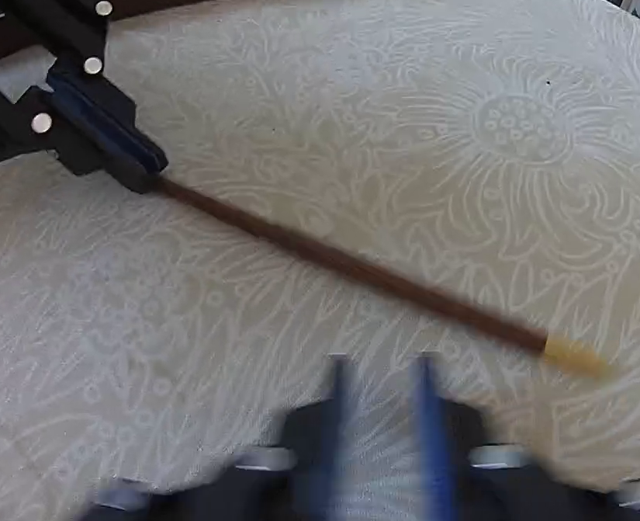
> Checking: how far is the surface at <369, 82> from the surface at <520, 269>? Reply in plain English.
~11.3 cm
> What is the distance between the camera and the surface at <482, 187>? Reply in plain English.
I'd estimate 17.6 cm.
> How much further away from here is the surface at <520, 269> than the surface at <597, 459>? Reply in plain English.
Just about 3.6 cm.
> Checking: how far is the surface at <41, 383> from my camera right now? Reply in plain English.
Looks like 14.0 cm.
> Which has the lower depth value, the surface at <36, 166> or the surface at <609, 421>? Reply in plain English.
It looks like the surface at <609, 421> is nearer.
